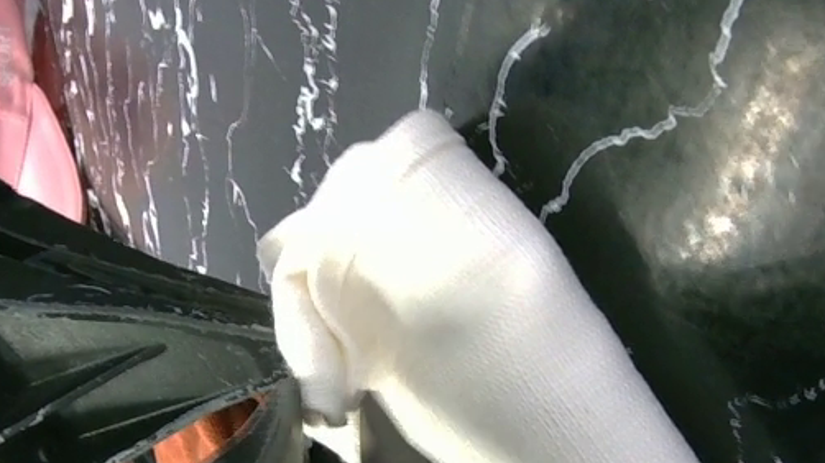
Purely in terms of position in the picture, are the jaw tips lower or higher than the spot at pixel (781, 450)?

higher

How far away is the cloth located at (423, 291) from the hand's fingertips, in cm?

3.5 cm

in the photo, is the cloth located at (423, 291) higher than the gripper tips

yes

